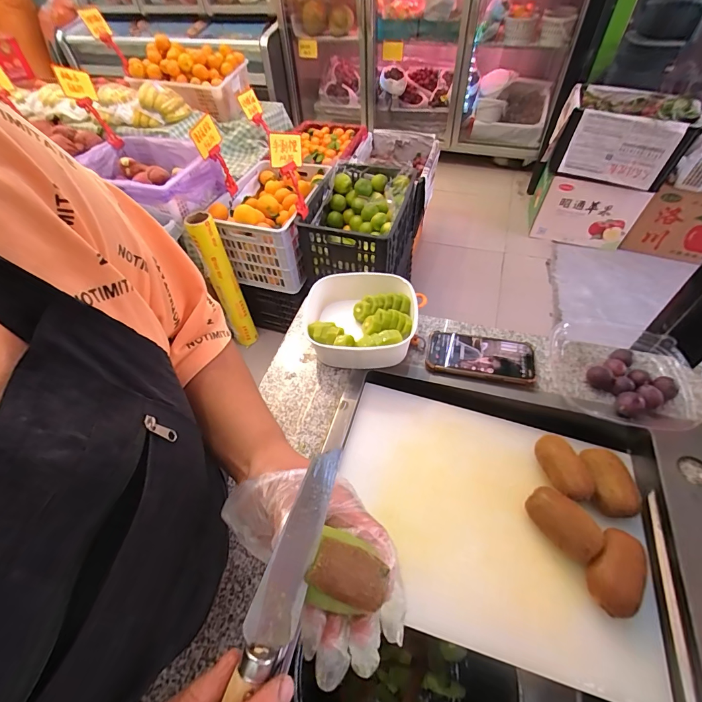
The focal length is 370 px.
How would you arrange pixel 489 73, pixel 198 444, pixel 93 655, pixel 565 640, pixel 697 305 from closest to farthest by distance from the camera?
pixel 93 655
pixel 198 444
pixel 565 640
pixel 697 305
pixel 489 73

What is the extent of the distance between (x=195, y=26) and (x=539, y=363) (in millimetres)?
2629

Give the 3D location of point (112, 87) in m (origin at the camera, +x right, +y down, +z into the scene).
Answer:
(-0.885, -0.979, 1.373)

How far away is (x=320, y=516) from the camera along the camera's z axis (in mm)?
220

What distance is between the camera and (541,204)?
176.7 centimetres

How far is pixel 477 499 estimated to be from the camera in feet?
1.505

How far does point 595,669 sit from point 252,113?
6.114 feet

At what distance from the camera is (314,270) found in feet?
5.012

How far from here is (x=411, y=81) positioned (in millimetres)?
2076

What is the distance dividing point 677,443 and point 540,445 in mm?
149

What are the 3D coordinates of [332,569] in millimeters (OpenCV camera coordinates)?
(-11, 128, 217)

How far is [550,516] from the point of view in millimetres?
411

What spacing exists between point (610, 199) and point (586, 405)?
4.548 feet

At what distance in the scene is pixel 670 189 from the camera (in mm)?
1313

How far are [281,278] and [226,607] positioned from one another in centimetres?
128.3

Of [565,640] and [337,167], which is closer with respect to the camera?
[565,640]

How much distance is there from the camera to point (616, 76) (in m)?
1.285

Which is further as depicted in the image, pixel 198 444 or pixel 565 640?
pixel 565 640

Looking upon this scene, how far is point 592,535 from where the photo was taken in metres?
0.387

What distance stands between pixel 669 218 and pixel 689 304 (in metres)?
1.268

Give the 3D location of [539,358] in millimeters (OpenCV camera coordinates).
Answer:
(281, 11, 552)

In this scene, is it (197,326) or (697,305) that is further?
(697,305)

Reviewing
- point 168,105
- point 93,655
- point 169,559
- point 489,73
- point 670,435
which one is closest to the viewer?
point 93,655
